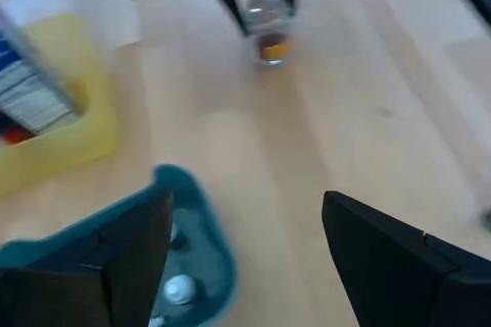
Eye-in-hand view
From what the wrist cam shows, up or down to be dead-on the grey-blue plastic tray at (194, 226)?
down

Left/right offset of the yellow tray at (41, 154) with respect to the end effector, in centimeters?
15.1 left

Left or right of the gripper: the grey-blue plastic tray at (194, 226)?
left

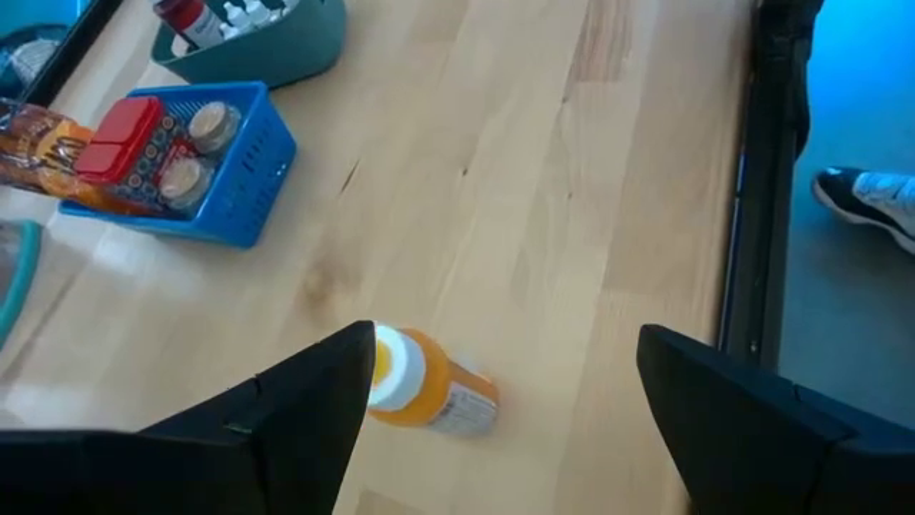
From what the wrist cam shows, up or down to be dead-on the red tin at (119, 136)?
up

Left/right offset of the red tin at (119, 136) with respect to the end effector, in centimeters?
23.0 left

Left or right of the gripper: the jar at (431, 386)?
left

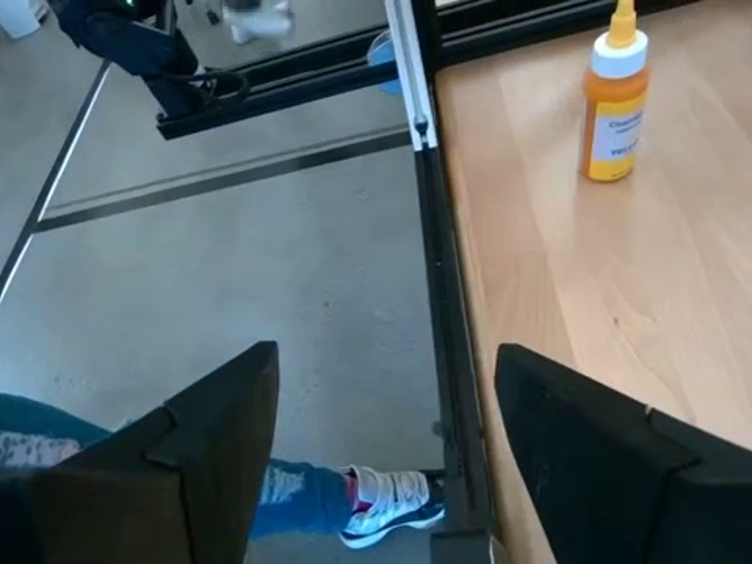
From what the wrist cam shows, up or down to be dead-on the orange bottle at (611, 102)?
up

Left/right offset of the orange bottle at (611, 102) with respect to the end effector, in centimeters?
14.6 right

